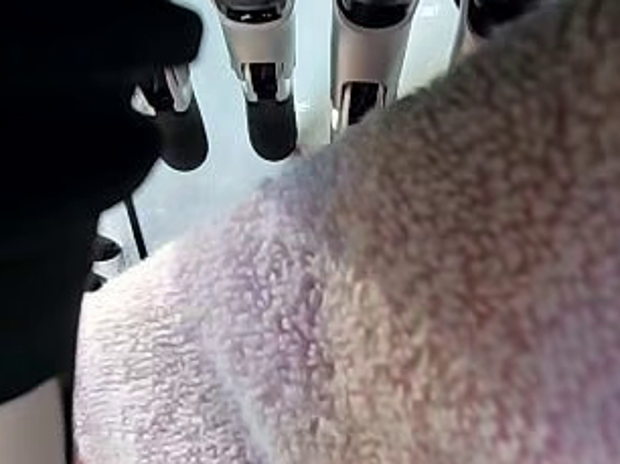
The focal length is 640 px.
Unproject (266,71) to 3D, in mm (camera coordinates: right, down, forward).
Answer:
(-11, -38, 161)

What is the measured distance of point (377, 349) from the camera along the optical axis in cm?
6.5

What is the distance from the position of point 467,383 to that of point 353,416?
16 millimetres

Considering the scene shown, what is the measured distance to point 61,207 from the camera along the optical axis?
0.202 ft

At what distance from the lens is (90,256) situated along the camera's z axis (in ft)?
0.236

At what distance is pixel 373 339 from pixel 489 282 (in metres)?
0.015

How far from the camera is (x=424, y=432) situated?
6.2 centimetres

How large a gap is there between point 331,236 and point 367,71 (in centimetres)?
10.8

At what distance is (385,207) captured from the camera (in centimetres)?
6.3

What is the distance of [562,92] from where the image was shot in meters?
0.050

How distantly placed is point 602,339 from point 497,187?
0.049 ft

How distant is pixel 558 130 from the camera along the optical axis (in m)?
0.050

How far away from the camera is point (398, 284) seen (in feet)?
0.205

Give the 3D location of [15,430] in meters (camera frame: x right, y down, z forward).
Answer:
(-0.033, 0.022, 0.069)

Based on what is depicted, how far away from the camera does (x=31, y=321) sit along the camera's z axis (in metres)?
0.066

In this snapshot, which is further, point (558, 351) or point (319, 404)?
point (319, 404)

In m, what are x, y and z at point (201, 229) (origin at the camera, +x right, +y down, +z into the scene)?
(-0.016, 0.000, 0.093)

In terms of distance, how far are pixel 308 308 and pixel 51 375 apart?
0.030 metres
